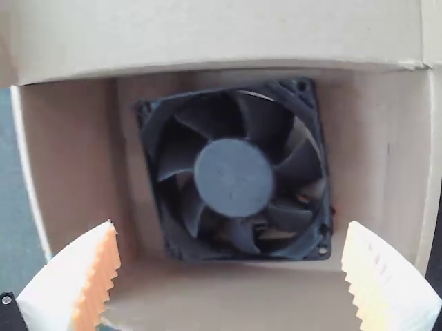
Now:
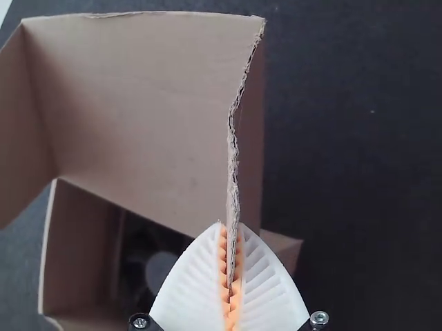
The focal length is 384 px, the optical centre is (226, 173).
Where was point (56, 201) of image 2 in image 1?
[33, 124]
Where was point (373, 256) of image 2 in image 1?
out of view
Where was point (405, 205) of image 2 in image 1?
out of view
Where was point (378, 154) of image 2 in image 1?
out of view
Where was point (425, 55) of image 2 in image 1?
out of view
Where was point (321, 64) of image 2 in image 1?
out of view
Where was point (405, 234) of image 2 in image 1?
out of view
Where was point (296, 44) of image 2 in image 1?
out of view
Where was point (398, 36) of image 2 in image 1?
out of view
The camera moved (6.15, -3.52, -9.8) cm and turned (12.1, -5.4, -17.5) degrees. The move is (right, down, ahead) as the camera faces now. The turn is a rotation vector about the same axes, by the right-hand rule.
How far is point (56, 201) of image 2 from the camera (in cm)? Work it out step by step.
Match in image 1: (33, 124)
Lens distortion: too large to triangulate
Depth ≈ 27.2 cm
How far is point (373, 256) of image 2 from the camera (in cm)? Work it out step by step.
Match in image 1: out of view, so can't triangulate
Depth ≈ 25.3 cm
